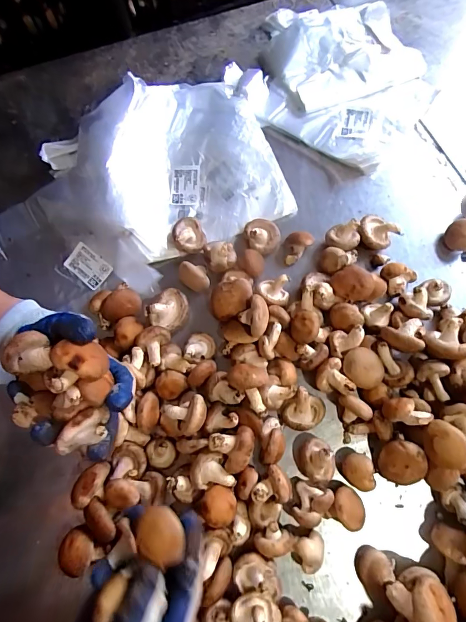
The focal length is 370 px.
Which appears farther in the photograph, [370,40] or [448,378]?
[370,40]

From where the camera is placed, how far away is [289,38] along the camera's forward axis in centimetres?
62.2

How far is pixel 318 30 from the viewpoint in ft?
1.994

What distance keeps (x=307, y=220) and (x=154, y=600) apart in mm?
472

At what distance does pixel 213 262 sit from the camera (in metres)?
0.498

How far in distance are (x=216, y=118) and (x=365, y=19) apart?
1.115ft

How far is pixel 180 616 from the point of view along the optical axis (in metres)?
0.286

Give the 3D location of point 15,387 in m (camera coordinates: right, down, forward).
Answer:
(-0.193, 0.068, 0.335)

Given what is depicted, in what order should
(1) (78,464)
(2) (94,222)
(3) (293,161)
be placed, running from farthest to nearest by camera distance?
(3) (293,161) > (2) (94,222) > (1) (78,464)

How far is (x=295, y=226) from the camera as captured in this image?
55.4cm

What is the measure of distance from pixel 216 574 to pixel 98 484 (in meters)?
0.148

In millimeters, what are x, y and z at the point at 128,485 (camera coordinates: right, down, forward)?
(-109, 181, 397)

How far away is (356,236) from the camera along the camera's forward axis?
1.646 ft

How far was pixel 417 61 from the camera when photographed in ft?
2.009

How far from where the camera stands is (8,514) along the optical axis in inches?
16.95

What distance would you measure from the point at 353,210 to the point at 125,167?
366mm

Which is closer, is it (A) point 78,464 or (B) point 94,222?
(A) point 78,464

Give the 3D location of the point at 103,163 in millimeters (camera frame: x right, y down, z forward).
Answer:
(-179, -204, 508)

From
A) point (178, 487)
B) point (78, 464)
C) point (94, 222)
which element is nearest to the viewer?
point (178, 487)

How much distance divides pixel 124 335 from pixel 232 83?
0.456 m

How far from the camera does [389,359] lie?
44.3cm

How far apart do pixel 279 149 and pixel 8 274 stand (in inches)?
17.80

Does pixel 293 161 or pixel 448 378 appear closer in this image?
pixel 448 378
